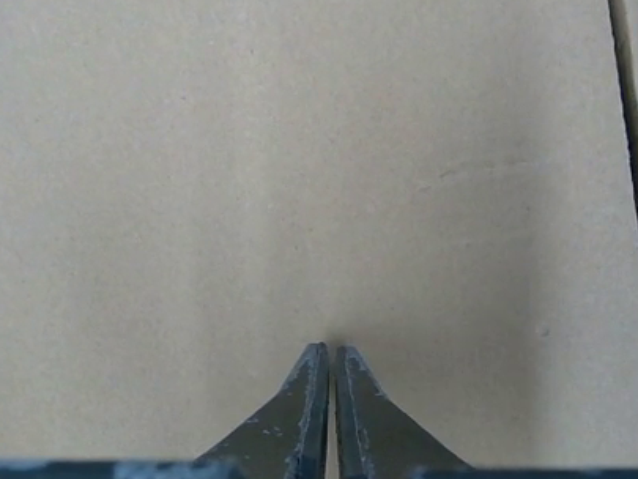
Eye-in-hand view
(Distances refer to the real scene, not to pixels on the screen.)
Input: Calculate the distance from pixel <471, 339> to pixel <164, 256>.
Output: It comes to 8.1 cm.
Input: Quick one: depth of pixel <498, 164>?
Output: Approximately 15.1 cm.
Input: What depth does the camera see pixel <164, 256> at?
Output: Roughly 16.3 cm from the viewpoint.
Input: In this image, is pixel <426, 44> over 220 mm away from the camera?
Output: no
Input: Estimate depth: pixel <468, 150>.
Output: 15.2 cm, roughly.
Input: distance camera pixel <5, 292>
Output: Depth: 17.0 cm.
